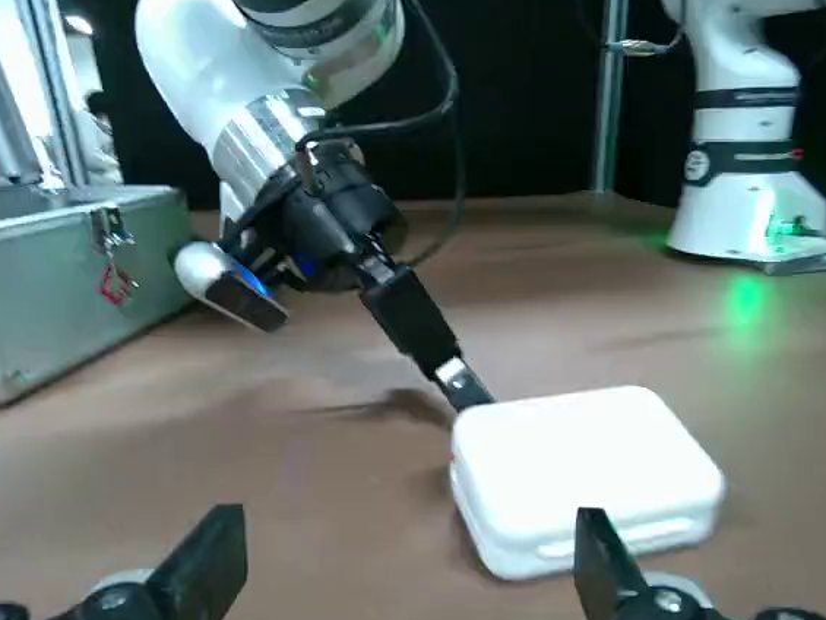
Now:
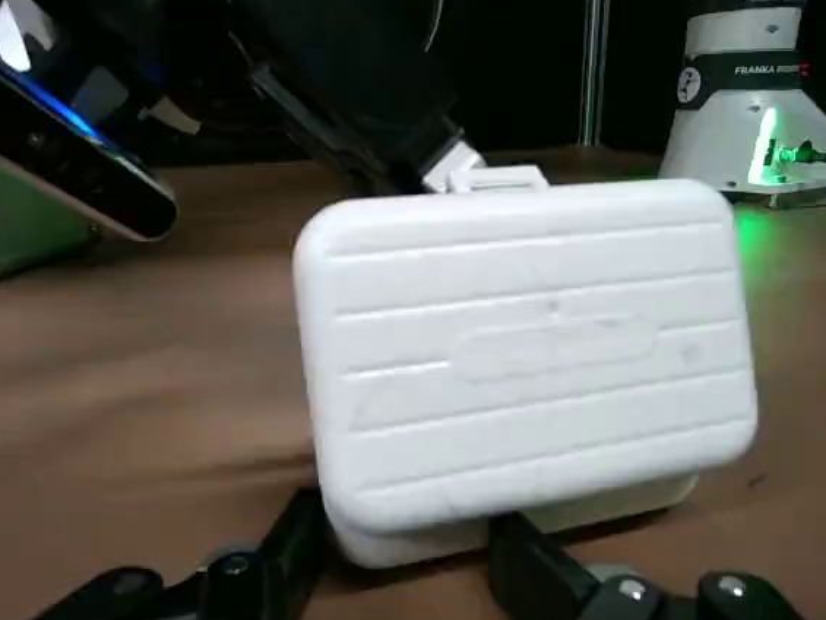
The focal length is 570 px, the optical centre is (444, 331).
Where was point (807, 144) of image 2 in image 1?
[800, 219]
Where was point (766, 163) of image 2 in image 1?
[766, 234]
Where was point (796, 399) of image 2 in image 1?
[779, 458]
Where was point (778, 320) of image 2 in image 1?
[769, 390]
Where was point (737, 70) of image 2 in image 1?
[737, 157]
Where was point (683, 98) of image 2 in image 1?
[690, 176]
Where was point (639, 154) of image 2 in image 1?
[648, 204]
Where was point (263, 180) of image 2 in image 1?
hidden
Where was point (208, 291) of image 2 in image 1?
[313, 357]
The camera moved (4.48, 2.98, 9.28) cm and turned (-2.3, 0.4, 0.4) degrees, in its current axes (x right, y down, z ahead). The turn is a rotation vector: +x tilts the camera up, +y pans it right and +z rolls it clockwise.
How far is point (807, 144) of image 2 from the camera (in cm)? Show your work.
In image 1: (800, 219)
Lens distortion: small
With the camera's turn undone = (800, 219) rotated by (2.3, -0.4, -0.4) degrees = (797, 193)
Parallax in y = 193 - 144 = 49 px
Pixels from centre = 193 - 331 = -138 px
Depth = (focal length · move down - pixels from centre · move ahead) / parallax = (570 · 2.98 - (-138) · 9.28) / 49 = (1698.6 - (-1280.64)) / 49 = 2979.24 / 49 = 60.8 cm
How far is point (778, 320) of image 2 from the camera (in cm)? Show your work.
In image 1: (769, 390)
Lens distortion: small
With the camera's turn undone = (769, 390) rotated by (2.3, -0.4, -0.4) degrees = (763, 365)
Parallax in y = 365 - 320 = 45 px
Pixels from centre = 365 - 331 = 34 px
Depth = (focal length · move down - pixels from centre · move ahead) / parallax = (570 · 2.98 - 34 · 9.28) / 45 = (1698.6 - 315.52) / 45 = 1383.08 / 45 = 30.7 cm
